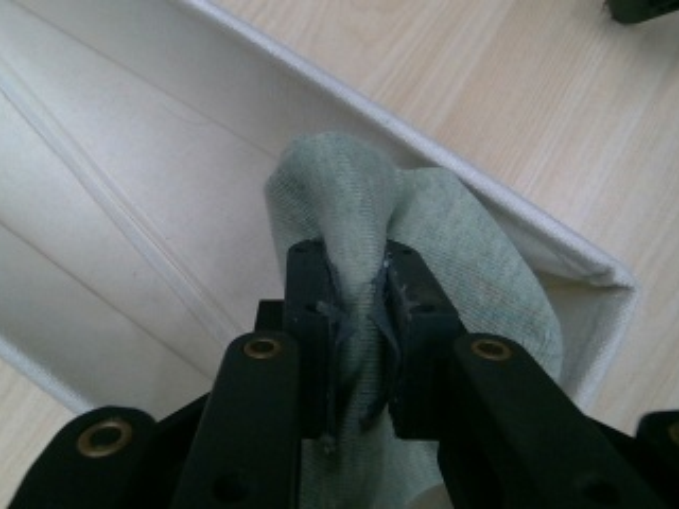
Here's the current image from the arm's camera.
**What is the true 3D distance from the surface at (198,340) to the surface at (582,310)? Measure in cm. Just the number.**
14.9

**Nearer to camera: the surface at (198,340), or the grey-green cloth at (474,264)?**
grey-green cloth at (474,264)

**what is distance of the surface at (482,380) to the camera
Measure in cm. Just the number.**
6.7

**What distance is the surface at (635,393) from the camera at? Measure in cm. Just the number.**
20.9

